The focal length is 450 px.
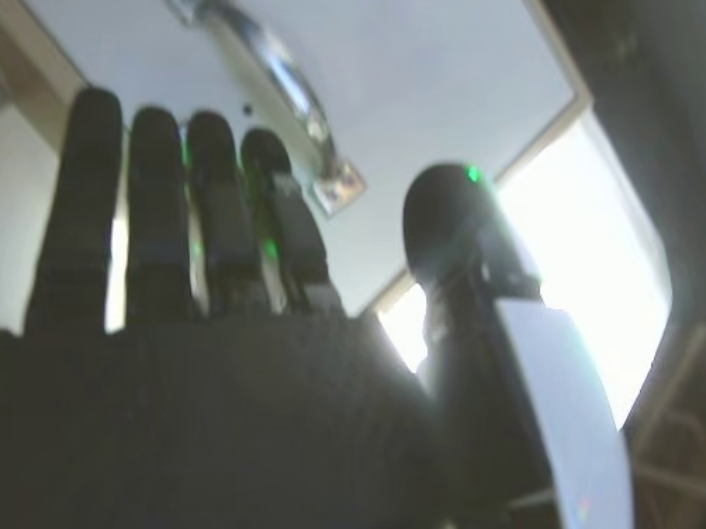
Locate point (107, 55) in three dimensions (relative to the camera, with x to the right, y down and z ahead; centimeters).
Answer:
(-10.8, -9.2, 18.7)

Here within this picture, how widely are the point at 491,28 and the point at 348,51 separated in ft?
0.36

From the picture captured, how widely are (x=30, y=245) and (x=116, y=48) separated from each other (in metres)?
0.23

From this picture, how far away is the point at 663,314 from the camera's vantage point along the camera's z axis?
0.78 m

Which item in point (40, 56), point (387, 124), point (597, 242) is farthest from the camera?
point (597, 242)

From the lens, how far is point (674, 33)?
25.72 inches

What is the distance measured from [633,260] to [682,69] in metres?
0.30

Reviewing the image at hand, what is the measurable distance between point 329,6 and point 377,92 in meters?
0.05

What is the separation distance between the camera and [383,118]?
254 mm

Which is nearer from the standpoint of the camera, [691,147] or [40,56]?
[40,56]

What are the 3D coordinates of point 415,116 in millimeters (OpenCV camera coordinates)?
(37, -87, 264)

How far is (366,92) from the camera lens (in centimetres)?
24.9

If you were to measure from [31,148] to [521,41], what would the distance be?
377 millimetres

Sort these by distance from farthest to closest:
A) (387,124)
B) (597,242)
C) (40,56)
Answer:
1. (597,242)
2. (387,124)
3. (40,56)

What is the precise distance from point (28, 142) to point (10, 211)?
57mm

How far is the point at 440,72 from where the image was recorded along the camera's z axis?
273 mm

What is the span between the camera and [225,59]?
0.690ft

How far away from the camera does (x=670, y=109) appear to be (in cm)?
71.8

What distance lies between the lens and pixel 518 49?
30.2 cm

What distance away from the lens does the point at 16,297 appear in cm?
33.2

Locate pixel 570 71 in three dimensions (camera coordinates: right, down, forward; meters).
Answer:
(0.158, -0.141, 0.328)

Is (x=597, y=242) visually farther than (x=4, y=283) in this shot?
Yes

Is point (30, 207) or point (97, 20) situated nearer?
point (97, 20)
